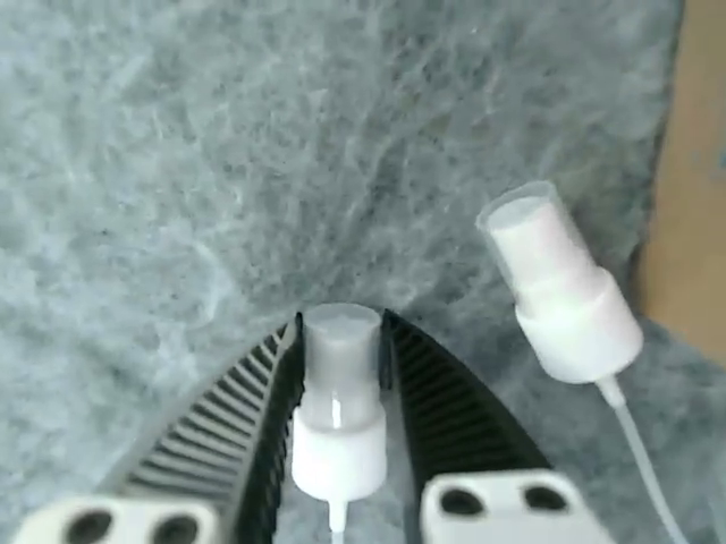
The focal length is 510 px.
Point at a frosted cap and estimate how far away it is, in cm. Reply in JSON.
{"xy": [535, 243], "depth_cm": 10.6}
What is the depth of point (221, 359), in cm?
12.7
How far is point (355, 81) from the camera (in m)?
0.109
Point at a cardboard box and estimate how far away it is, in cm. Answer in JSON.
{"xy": [682, 266], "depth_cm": 9.8}
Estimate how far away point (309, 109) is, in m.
0.110
